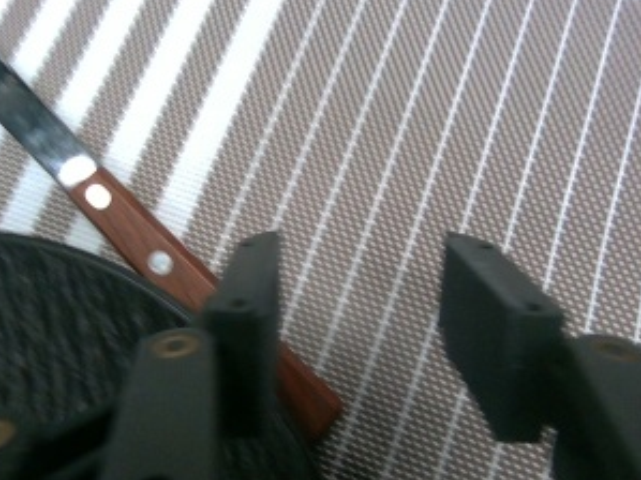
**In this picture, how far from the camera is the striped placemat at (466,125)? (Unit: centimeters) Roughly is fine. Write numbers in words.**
Fourteen centimetres

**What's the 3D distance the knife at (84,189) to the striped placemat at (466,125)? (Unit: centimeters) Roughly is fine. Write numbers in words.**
Eleven centimetres

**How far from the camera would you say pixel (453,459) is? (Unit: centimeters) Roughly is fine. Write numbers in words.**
Twelve centimetres

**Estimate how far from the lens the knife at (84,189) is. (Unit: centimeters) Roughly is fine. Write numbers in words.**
Thirteen centimetres

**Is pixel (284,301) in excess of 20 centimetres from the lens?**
No

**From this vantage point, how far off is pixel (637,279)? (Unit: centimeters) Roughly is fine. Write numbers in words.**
Thirteen centimetres

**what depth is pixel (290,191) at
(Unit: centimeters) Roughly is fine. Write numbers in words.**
Fourteen centimetres

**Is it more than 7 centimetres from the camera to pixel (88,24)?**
Yes

